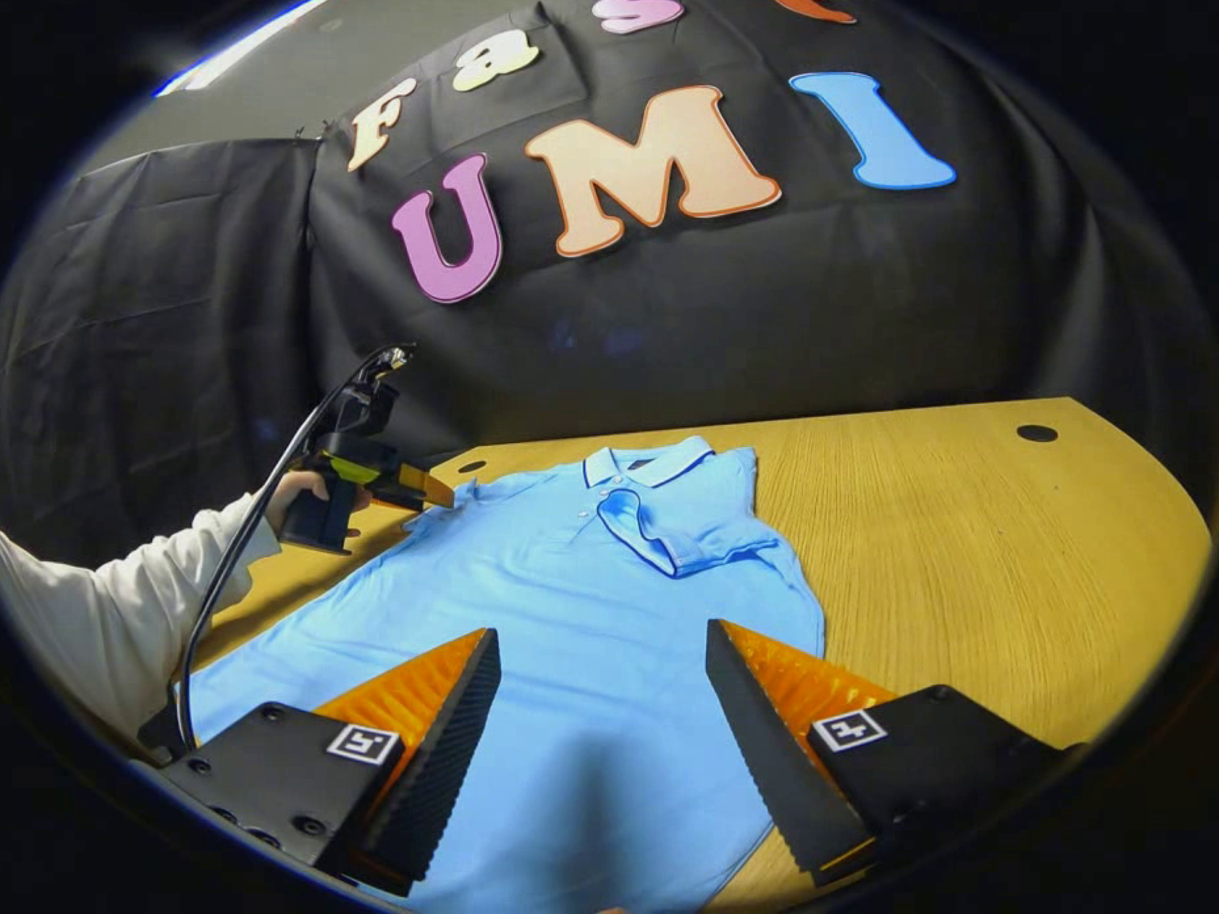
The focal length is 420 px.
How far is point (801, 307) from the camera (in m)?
0.503
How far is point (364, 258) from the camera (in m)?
0.765
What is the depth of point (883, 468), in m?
0.351
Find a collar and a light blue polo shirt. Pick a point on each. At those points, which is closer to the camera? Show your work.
Collar: at (679, 457), depth ≈ 50.6 cm
Light blue polo shirt: at (584, 555), depth ≈ 33.6 cm
Compare the depths: 33.6 < 50.6
Closer to the camera: light blue polo shirt
